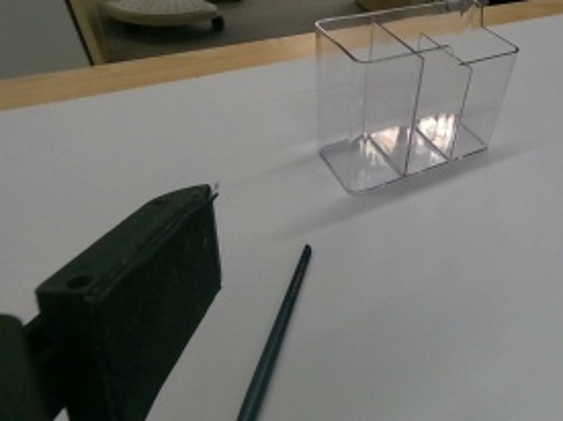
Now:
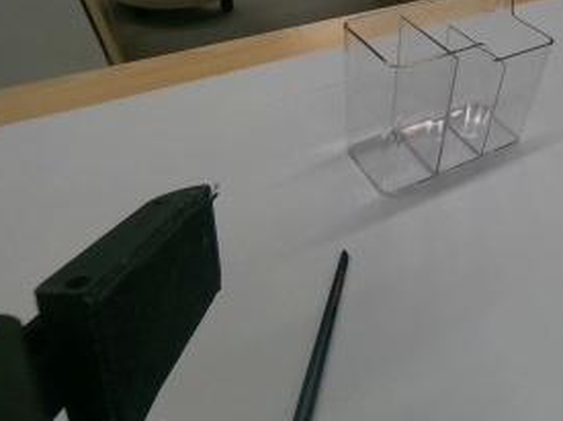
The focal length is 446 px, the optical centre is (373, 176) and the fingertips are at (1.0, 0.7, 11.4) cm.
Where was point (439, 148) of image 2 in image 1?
[407, 151]
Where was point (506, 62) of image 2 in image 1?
[472, 66]
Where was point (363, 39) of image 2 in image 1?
[333, 39]
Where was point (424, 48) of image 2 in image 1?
[392, 47]
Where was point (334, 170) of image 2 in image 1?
[304, 169]
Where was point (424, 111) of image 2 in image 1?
[394, 116]
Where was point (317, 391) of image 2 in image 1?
[268, 386]
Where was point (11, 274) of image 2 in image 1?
out of view
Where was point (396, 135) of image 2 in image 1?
[365, 138]
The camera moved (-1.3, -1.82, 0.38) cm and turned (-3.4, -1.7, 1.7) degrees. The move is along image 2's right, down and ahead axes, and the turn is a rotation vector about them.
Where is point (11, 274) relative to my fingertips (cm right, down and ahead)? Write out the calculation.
Match in image 1: out of view, so can't triangulate
Depth by eye: about 25.2 cm
Right of the camera: about -20.7 cm
Down from the camera: about 5.7 cm
Offset = (right, down, depth) - fingertips = (-20.7, 5.7, 25.2) - (1.0, 0.7, 11.4) = (-21.7, 5.0, 13.8) cm
Between the fingers? no
